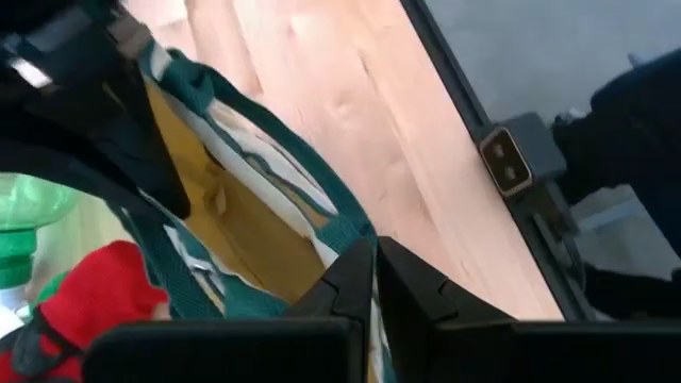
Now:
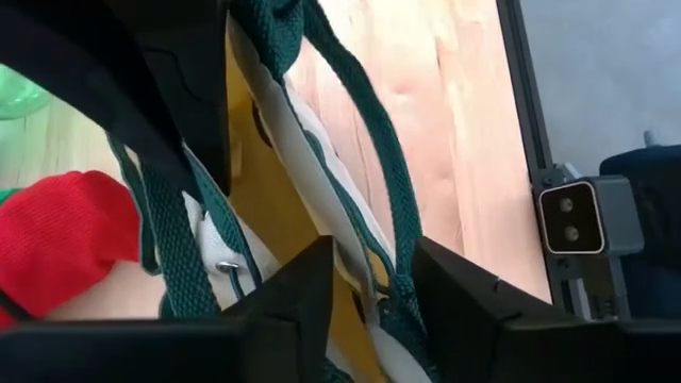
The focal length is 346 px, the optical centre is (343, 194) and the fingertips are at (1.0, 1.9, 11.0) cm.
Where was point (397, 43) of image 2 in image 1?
[325, 63]
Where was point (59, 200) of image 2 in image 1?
[97, 268]
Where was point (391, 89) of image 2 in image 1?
[332, 104]
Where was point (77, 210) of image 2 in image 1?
[111, 271]
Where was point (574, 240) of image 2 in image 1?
[513, 178]
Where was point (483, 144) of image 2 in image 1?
[423, 122]
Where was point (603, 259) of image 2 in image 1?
[540, 185]
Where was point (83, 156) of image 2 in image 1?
[108, 234]
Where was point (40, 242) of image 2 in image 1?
[91, 301]
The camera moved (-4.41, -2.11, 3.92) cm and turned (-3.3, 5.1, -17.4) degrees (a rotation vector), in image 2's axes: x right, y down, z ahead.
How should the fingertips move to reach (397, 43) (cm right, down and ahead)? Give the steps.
In image 1: (325, 63)
Lens distortion: small
Without the rotation = (325, 63) rotated by (3.3, -5.1, 17.4) degrees = (338, 35)
Parallax in x = 338 - 397 = -59 px
Pixels from centre = 338 - 343 = -5 px
Depth = (focal length * move right - pixels from centre * move ahead) / parallax = (346 * (-4.41) - (-5) * 3.92) / (-59) = (-1525.86 - (-19.6)) / (-59) = -1506.26 / (-59) = 25.5 cm
Right of the camera = (x - centre x) * depth / focal length = (397 - 343) * 25.5 / 346 = 4.0 cm
Down from the camera = (y - centre y) * depth / focal length = (43 - 194) * 25.5 / 346 = -11.1 cm
Offset = (right, down, depth) - fingertips = (4.0, -11.1, 25.5) - (1.0, 1.9, 11.0) = (3.0, -13.0, 14.5) cm
Between the fingers? no
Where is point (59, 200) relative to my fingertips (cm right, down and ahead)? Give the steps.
In image 1: (97, 268)
Lens distortion: small
Without the rotation = (97, 268) rotated by (3.3, -5.1, 17.4) degrees = (40, 166)
Parallax in y = 166 - 200 = -34 px
Pixels from centre = 166 - 194 = -28 px
Depth = (focal length * move down - pixels from centre * move ahead) / parallax = (346 * (-2.11) - (-28) * 3.92) / (-34) = (-730.06 - (-109.76)) / (-34) = -620.3 / (-34) = 18.2 cm
Right of the camera ≈ -15.2 cm
Down from the camera ≈ 0.3 cm
Offset = (right, down, depth) - fingertips = (-15.2, 0.3, 18.2) - (1.0, 1.9, 11.0) = (-16.2, -1.6, 7.2) cm
Between the fingers? no
